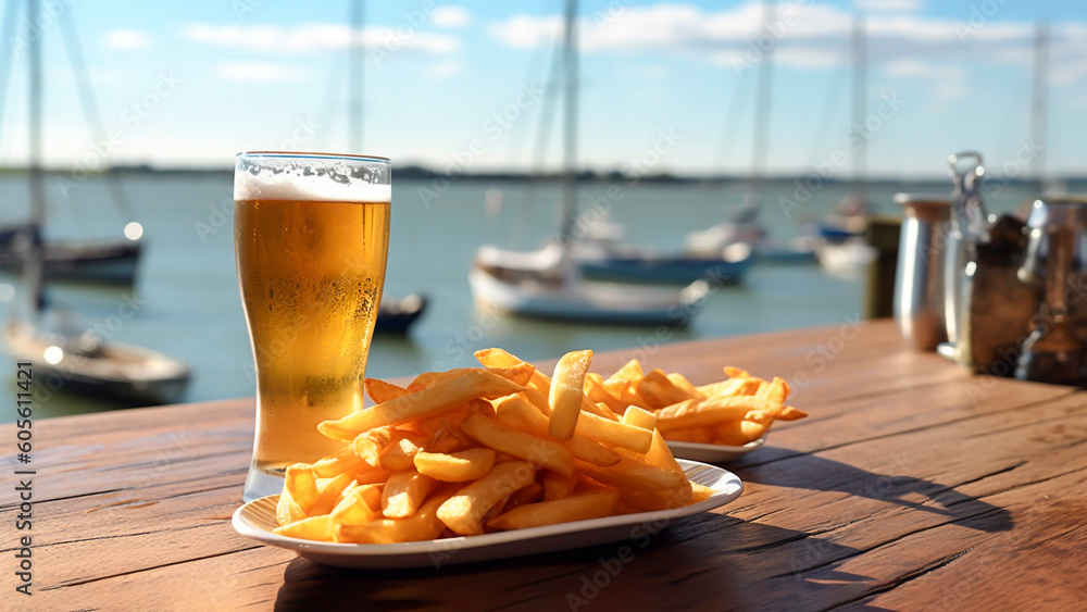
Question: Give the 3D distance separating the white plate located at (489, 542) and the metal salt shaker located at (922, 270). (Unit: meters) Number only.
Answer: 0.86

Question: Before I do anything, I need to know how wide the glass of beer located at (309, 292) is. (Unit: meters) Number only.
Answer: 0.08

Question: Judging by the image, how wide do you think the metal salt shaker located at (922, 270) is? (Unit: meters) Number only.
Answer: 0.05

